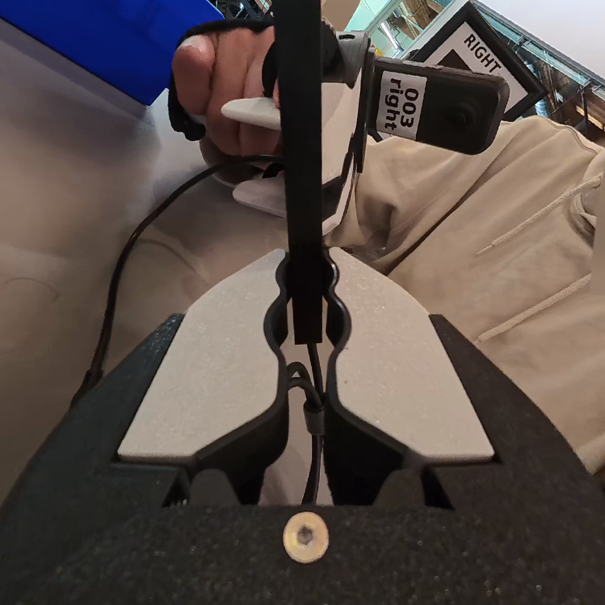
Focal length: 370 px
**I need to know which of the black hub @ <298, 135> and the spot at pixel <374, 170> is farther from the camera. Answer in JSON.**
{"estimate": "spot at pixel <374, 170>"}

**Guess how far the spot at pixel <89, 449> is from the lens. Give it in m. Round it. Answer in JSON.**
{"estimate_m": 0.07}

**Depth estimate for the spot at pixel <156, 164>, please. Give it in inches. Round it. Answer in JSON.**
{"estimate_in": 11}

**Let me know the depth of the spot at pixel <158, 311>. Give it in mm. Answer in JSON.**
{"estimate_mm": 195}

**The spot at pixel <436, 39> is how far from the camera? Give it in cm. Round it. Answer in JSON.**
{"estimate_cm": 74}

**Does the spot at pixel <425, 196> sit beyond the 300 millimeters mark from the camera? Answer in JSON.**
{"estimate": true}

